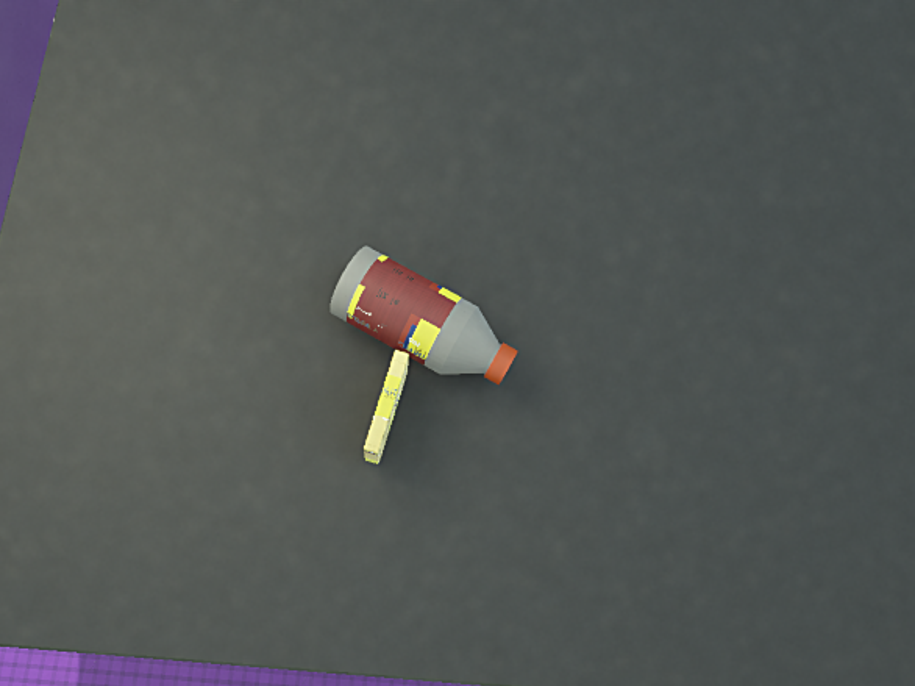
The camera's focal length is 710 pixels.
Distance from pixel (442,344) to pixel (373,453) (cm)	9.4
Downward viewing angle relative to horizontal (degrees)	71
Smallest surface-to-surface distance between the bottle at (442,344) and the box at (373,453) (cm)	0.6
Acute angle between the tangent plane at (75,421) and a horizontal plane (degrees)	0
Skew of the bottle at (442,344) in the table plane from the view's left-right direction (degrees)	29
